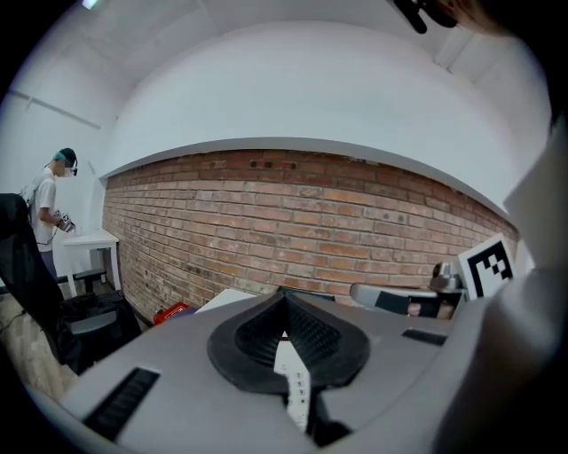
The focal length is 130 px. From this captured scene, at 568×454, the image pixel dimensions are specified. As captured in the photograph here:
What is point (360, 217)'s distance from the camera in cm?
54.3

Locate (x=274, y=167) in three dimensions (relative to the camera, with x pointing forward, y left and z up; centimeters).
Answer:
(59.9, 4.3, 28.4)

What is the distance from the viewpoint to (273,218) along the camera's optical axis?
59.7 cm

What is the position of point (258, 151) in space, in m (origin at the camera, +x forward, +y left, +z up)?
(0.611, 0.125, 0.381)

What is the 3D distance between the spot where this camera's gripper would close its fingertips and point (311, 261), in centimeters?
48.3

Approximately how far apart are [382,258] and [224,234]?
30.13 inches

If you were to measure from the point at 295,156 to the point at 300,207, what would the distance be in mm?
245

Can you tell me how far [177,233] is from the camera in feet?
2.239

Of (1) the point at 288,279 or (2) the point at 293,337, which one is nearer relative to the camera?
(2) the point at 293,337

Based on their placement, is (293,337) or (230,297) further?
(230,297)

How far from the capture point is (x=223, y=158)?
63.9cm

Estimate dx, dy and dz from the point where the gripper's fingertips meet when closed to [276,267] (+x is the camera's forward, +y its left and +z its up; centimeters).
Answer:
(48.1, 4.1, -12.9)

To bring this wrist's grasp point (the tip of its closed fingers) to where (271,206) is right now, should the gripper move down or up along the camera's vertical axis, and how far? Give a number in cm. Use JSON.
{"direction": "up", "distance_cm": 14.9}

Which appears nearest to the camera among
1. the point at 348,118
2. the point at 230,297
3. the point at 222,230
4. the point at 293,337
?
the point at 293,337

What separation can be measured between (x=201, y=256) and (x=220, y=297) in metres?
0.259

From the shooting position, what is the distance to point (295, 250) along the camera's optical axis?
0.582 m

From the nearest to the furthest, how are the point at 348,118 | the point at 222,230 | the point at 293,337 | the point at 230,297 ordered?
the point at 293,337, the point at 348,118, the point at 230,297, the point at 222,230

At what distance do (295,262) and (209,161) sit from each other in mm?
702

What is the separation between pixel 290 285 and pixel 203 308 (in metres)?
0.376

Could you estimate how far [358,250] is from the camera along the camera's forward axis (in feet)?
1.782

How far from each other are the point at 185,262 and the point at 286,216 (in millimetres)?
642

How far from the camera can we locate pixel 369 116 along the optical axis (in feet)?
1.297

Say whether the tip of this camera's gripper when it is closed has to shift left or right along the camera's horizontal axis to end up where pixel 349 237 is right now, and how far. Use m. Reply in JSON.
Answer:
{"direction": "right", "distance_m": 0.277}

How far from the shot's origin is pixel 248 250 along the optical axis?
61.1cm

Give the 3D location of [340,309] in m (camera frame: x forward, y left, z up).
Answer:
(0.078, -0.038, -0.055)

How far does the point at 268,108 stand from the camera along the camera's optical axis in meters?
0.457

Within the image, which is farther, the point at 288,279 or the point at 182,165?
the point at 182,165
